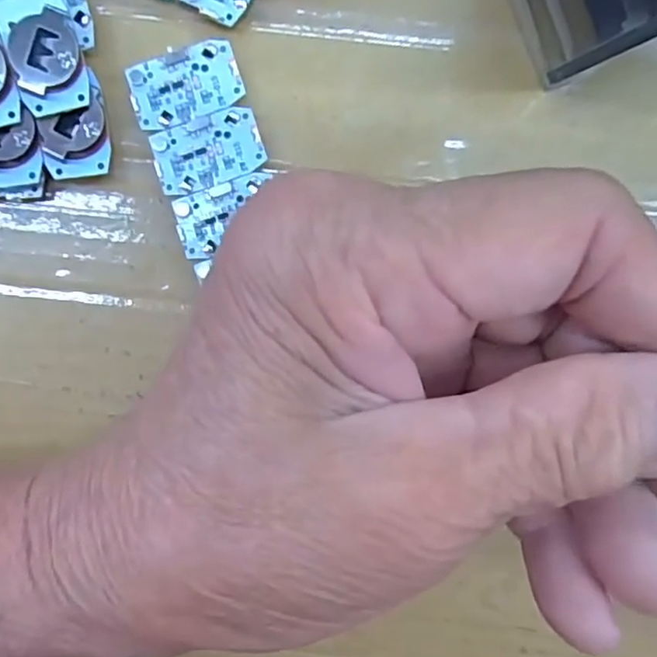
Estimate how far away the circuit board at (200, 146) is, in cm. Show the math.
Edges: (155, 170), (260, 134)
True size ≈ 3.0 cm
Size in the image = √((260 − 155)² + (170 − 134)²) = 111 px
Focal length ≈ 600 px
Depth = focal length × true size ÷ size in the image = 600 × 3.0 ÷ 111 = 16.2 cm
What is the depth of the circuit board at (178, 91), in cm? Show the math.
Edges: (131, 102), (237, 65)
True size ≈ 3.0 cm
Size in the image = √((237 − 131)² + (102 − 65)²) = 112 px
Depth = focal length × true size ÷ size in the image = 600 × 3.0 ÷ 112 = 16.1 cm
